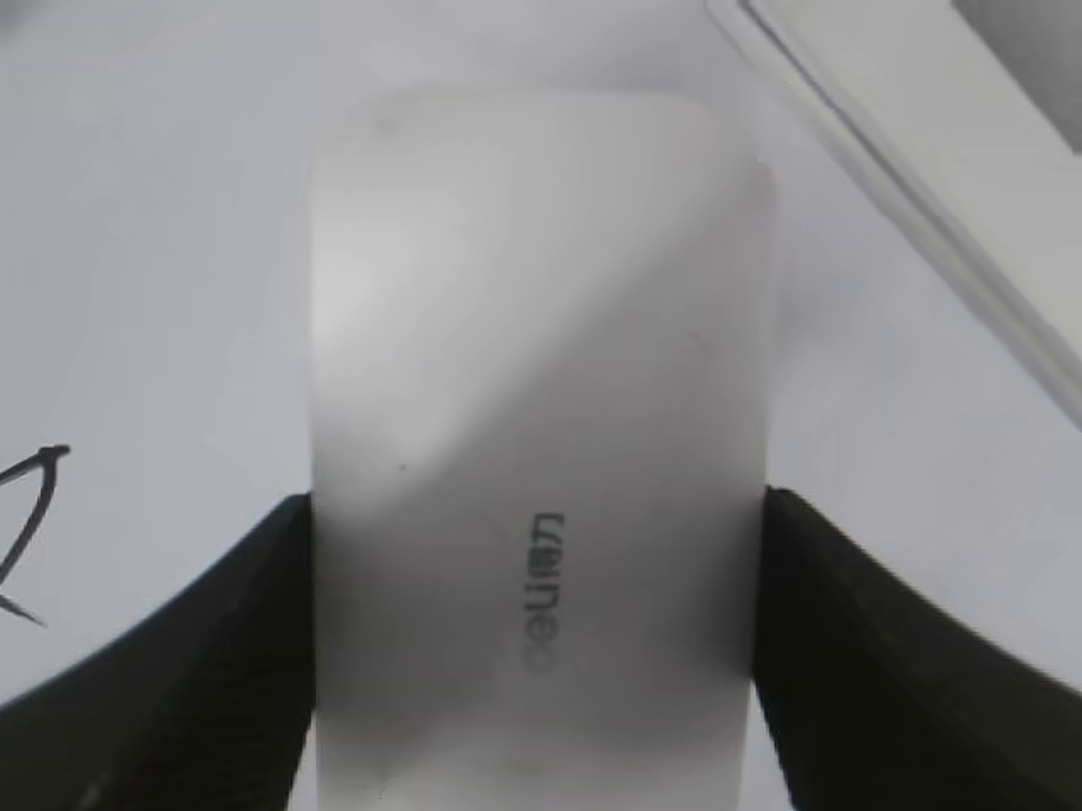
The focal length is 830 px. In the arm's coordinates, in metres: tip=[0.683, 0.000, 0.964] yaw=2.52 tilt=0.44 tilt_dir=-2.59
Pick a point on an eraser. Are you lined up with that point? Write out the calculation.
Eraser: pixel (536, 506)
Where the gripper would land: (536, 548)
Error right in the picture ≈ -0.004 m
Error up in the picture ≈ 0.008 m
Picture right, in the arm's axes = (cos(yaw), sin(yaw)) = (cos(2.52), sin(2.52)) = (-0.813, 0.582)
Picture up, in the arm's axes = (-sin(yaw), cos(yaw)) = (-0.582, -0.813)
Move = error right · picture right + error up · picture up = -0.004 · (-0.813, 0.582) + 0.008 · (-0.582, -0.813) = (-0.001, -0.009) m
New position = tip + move = (0.683, 0.000) + (-0.001, -0.009) = (0.682, -0.009) m
Length of the move = √((-0.001)² + (-0.009)²) = 0.009 m
Lined up (within 0.02 m)? 0.009 < 0.02, so yes
